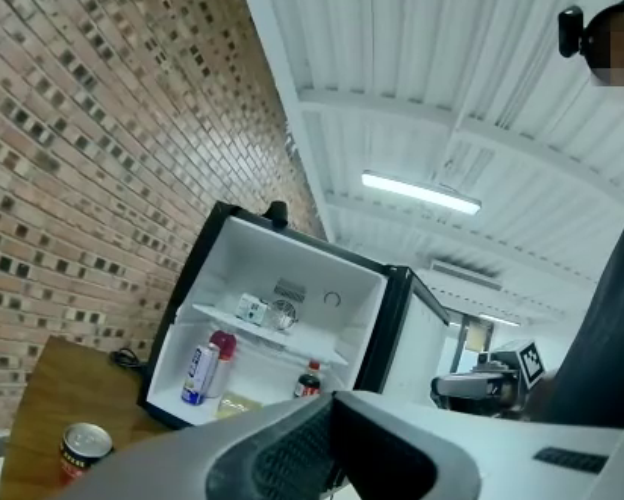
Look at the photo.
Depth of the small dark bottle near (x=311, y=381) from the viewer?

53.9 cm

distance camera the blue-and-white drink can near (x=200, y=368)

42.6 cm

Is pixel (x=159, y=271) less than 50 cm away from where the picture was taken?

No

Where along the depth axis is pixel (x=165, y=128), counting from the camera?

92.1 cm

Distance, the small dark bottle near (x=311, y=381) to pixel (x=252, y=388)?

17.3 cm

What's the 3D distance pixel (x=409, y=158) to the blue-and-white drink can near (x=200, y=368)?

244.1 cm

